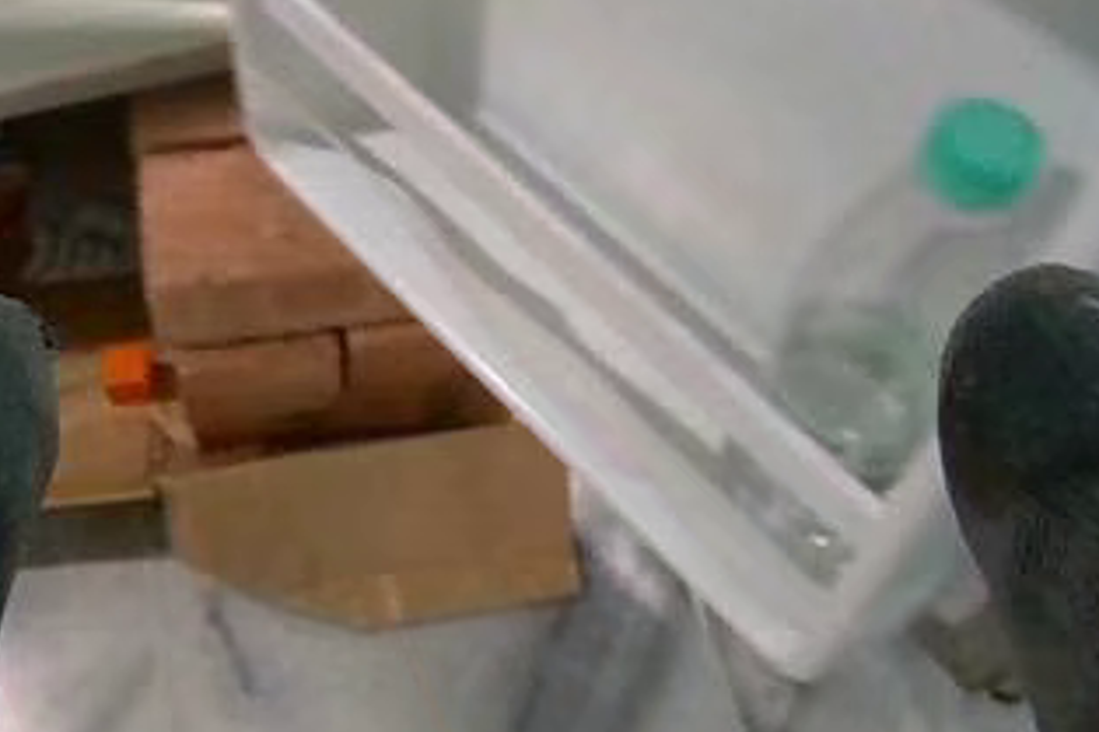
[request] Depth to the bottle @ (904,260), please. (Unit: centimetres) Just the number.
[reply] 41.2
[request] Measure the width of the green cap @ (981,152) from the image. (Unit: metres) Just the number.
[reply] 0.031
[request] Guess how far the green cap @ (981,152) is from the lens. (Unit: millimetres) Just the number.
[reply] 360
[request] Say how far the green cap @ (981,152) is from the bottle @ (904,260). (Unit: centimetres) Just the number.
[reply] 5.9
